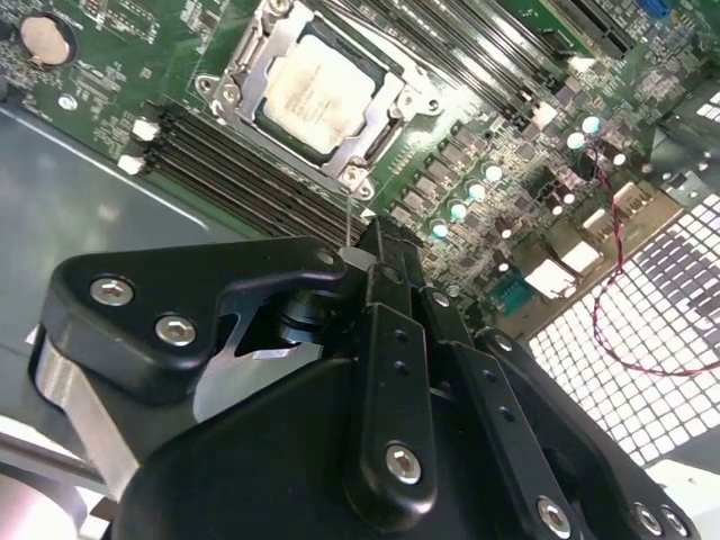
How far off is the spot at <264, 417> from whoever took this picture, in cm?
6.7

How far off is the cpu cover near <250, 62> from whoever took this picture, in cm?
20.0

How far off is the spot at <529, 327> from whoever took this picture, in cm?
25.0

